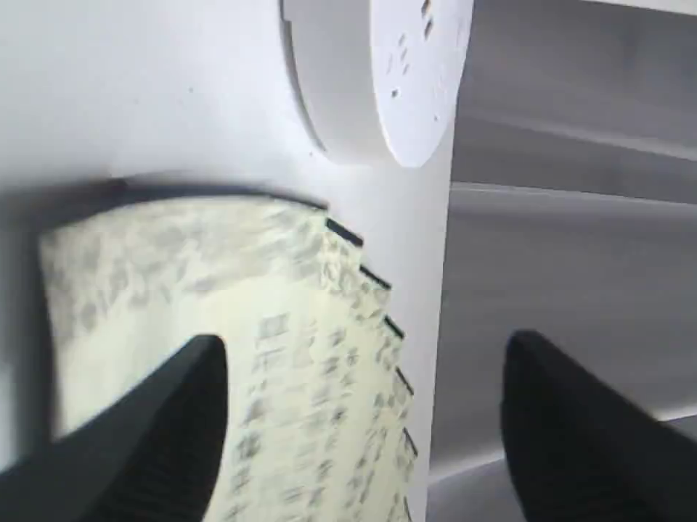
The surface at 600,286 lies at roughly 1171 millimeters from the camera.
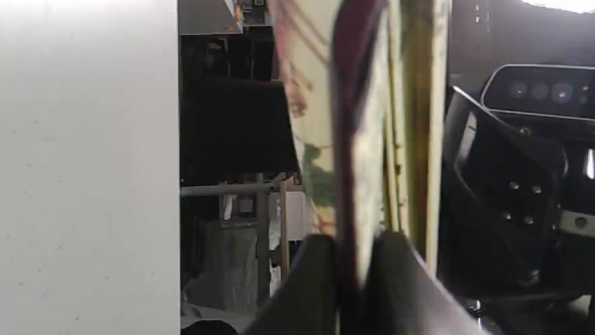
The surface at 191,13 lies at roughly 2286 millimeters from the camera.
